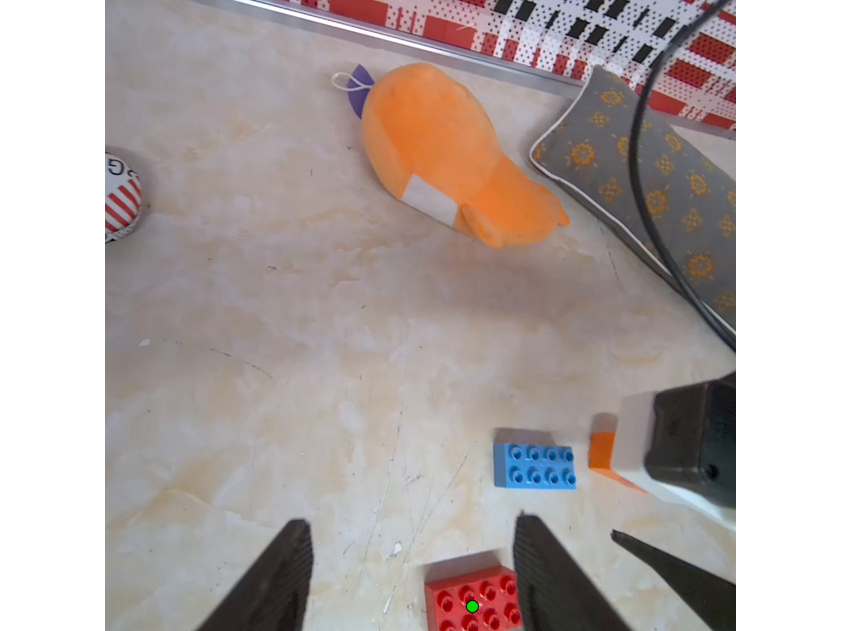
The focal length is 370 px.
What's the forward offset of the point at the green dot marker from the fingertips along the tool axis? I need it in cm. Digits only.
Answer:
8.0
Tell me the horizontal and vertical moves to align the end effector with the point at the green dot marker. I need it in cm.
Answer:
4.1 right; 18.0 down
